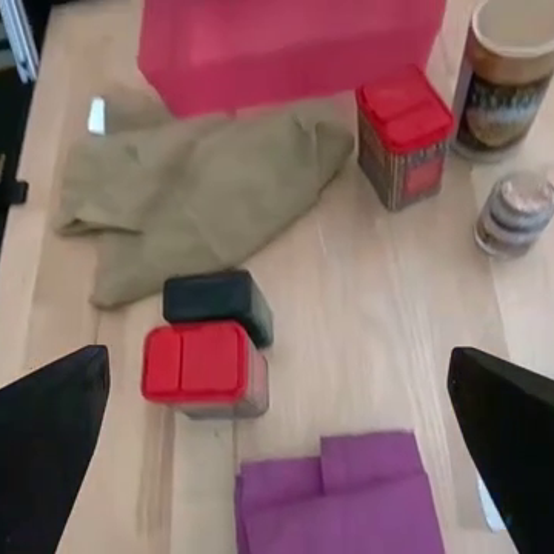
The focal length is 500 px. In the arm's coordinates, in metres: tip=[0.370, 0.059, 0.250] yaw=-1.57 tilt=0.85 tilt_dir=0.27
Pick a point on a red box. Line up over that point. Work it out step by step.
Red box: pixel (196, 367)
Where the gripper would land: (357, 465)
Gap right in the image ≈ -0.085 m
Gap up in the image ≈ 0.051 m
Image right, in the arm's axes = (cos(yaw), sin(yaw)) = (cos(-1.57), sin(-1.57)) = (0.001, -1.000)
Image up, in the arm's axes = (-sin(yaw), cos(yaw)) = (1.000, 0.001)
Move = gap right × image right + gap up × image up = -0.085 × (0.001, -1.000) + 0.051 × (1.000, 0.001) = (0.051, 0.085) m
Goal = tip + move = (0.370, 0.059) + (0.051, 0.085) = (0.421, 0.144) m
Distance to move = √(0.051² + 0.085²) = 0.099 m
Lined up to begin with (within 0.02 m)? 0.099 ≥ 0.02, so no
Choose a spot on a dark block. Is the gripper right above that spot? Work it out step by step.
Dark block: pixel (217, 300)
Where the gripper would land: (357, 465)
Gap right in the image ≈ -0.071 m
Gap up in the image ≈ 0.091 m
Image right, in the arm's axes = (cos(yaw), sin(yaw)) = (cos(-1.57), sin(-1.57)) = (0.001, -1.000)
Image up, in the arm's axes = (-sin(yaw), cos(yaw)) = (1.000, 0.001)
Move = gap right × image right + gap up × image up = -0.071 × (0.001, -1.000) + 0.091 × (1.000, 0.001) = (0.091, 0.071) m
Goal = tip + move = (0.370, 0.059) + (0.091, 0.071) = (0.461, 0.130) m
Distance to move = √(0.091² + 0.071²) = 0.115 m
Lined up (within 0.02 m)? 0.115 ≥ 0.02, so no
